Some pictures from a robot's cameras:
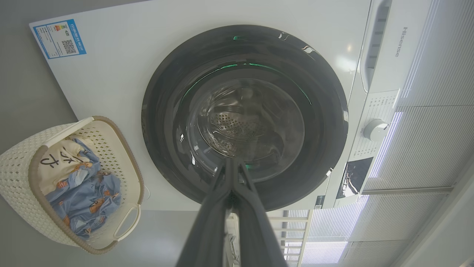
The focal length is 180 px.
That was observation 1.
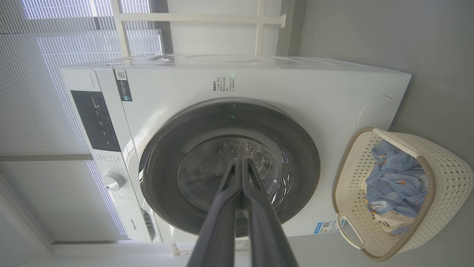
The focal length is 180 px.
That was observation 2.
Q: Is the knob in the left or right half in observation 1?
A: Right
